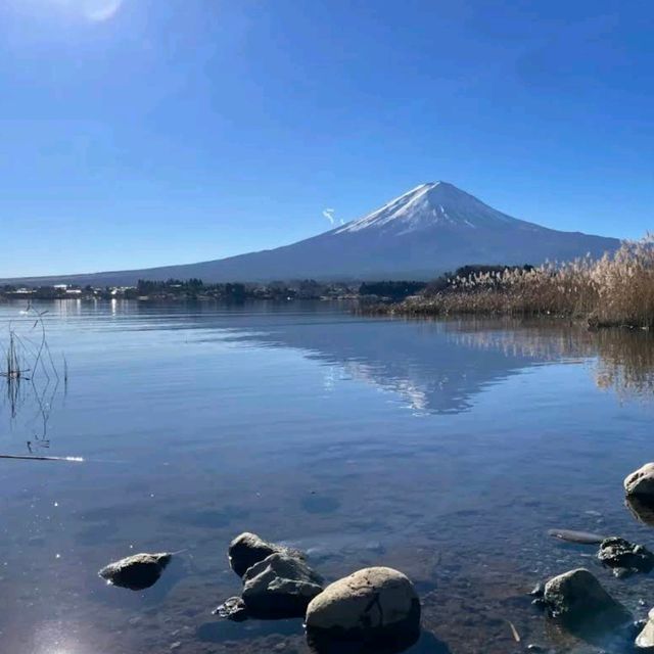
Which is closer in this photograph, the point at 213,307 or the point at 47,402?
the point at 47,402

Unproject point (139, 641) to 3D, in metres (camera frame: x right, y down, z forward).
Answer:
(-0.68, 1.14, 2.76)

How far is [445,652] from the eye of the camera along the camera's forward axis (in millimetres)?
2707

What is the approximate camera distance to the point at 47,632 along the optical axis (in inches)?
111

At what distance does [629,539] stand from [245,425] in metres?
3.70

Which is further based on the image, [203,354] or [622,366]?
[203,354]

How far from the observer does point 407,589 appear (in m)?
2.90

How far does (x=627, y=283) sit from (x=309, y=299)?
152 feet

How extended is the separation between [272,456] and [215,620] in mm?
2528

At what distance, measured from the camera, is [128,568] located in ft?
10.8

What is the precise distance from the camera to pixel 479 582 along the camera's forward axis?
3197mm

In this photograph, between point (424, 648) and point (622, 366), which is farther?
point (622, 366)

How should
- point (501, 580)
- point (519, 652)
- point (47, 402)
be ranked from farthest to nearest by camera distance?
point (47, 402)
point (501, 580)
point (519, 652)

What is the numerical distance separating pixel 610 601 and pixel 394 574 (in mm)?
844

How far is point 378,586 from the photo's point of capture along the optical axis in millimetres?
2887

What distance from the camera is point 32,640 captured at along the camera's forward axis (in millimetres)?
2771

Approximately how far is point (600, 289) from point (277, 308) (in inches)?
952

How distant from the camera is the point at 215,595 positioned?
10.3 ft

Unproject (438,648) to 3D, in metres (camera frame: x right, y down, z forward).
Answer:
(0.40, 1.16, 2.73)

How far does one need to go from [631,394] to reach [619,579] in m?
5.01

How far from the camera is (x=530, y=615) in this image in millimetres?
2939

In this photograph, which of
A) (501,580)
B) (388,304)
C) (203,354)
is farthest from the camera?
(388,304)

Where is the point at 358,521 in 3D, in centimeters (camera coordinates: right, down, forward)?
(16, 102, 397)
